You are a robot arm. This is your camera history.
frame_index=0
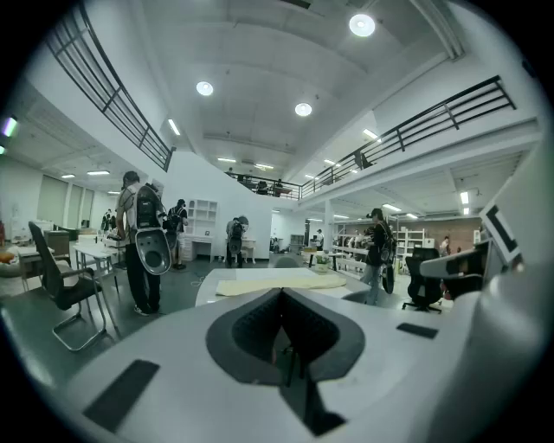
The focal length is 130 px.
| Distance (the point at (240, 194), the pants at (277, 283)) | 13.6 feet |
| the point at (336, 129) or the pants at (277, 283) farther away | the point at (336, 129) |
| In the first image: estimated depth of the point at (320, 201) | 16.3 feet |
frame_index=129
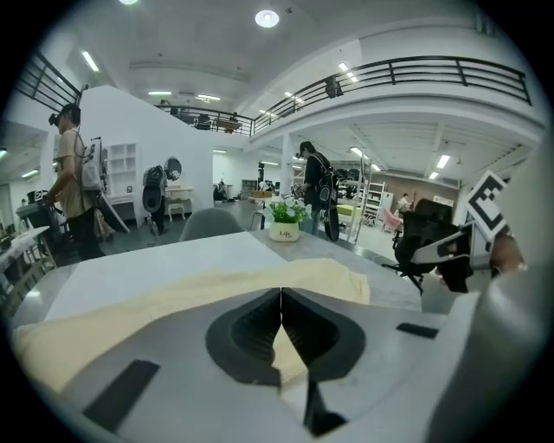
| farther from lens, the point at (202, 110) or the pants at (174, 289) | the point at (202, 110) |
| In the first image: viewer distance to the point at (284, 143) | 22.7 feet |
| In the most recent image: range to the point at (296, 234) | 1.8 feet |
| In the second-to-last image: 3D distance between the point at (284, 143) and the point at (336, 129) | 11.4 feet |
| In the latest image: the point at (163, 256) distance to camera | 1.1 feet |
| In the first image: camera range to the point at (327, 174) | 16.0 feet |
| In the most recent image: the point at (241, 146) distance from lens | 16.3 feet |
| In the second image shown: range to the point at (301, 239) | 1.9 feet |
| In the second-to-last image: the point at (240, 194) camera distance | 14.9 feet |
